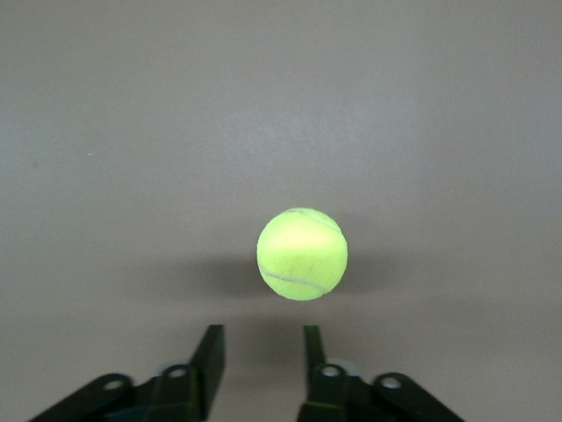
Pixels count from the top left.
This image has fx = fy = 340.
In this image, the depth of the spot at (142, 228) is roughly 11.0 inches.
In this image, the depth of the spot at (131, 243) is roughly 11.0 inches.
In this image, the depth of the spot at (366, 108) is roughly 10.7 inches.
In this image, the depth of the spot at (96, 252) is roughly 11.1 inches.
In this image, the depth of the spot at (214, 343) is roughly 5.7 inches.
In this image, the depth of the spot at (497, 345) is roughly 10.9 inches.
